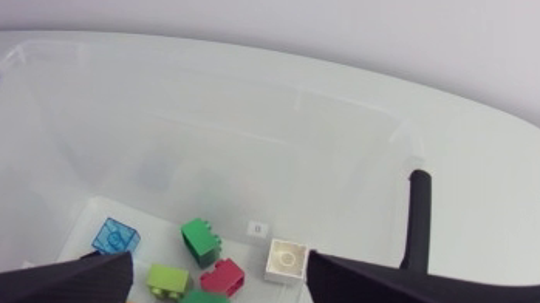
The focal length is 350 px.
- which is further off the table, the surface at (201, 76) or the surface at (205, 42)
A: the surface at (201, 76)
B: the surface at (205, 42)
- A
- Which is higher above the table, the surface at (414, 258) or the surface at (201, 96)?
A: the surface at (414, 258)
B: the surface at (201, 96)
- A
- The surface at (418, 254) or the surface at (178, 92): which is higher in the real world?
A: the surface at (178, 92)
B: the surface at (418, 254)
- B
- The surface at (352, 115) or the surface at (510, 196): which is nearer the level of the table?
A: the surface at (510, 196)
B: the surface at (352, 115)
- A
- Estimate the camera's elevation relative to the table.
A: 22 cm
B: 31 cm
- B
